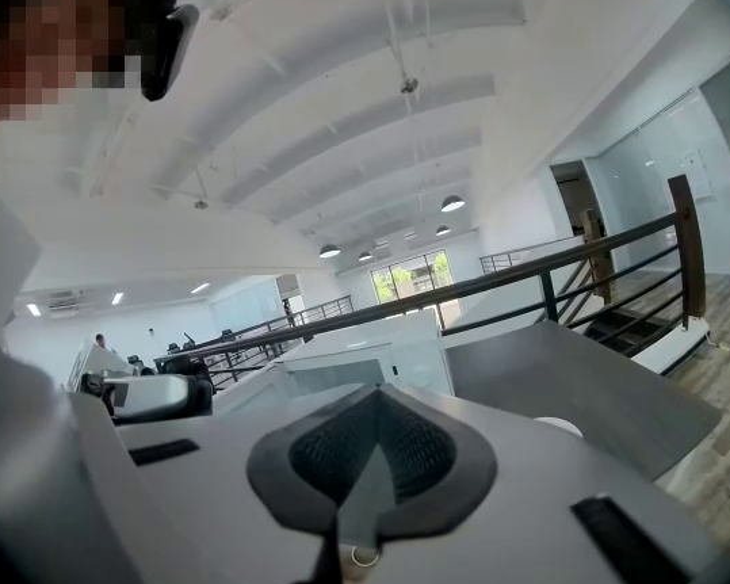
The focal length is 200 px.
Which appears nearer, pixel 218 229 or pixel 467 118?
pixel 467 118

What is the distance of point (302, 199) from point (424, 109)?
3.48 meters

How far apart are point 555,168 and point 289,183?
5560mm

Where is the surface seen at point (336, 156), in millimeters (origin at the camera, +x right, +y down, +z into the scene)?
(-601, -2694, 3640)

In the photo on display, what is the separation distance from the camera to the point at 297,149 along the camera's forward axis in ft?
10.77

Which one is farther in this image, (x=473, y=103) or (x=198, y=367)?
(x=473, y=103)

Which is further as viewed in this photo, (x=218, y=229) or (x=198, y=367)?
(x=218, y=229)

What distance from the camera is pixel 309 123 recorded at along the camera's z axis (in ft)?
8.96

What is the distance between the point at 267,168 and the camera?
11.532 ft

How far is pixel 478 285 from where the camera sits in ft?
3.15

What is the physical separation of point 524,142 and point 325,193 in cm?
442.1

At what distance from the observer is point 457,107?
2.68m

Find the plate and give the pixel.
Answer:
(557, 427)

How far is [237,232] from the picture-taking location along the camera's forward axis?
175.33 inches

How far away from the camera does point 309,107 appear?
236.0cm

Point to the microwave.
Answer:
(355, 362)

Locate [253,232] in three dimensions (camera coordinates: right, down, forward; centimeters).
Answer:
(-289.0, -152.2, 489.9)

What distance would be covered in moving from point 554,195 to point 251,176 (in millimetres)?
5845

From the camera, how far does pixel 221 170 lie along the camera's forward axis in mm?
2988
